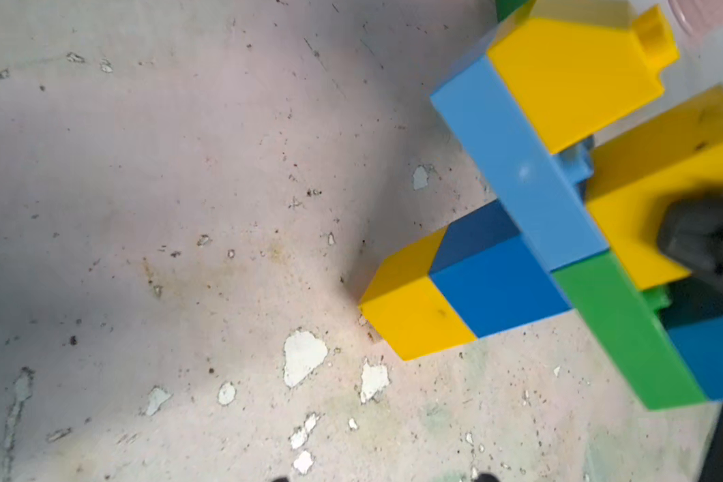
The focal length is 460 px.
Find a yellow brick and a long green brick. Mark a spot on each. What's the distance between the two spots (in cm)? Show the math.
Yellow brick: pixel (577, 55), depth ≈ 10.8 cm
Long green brick: pixel (595, 283), depth ≈ 13.6 cm
Difference in the image plane ≈ 5.7 cm
Depth difference = 13.6 - 10.8 = 2.8 cm
Distance = √(difference in the image plane² + depth difference²) = √(5.7² + 2.8²) = 6.4 cm
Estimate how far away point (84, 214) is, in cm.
15.0
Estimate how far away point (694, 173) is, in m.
0.117
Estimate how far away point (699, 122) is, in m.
0.125
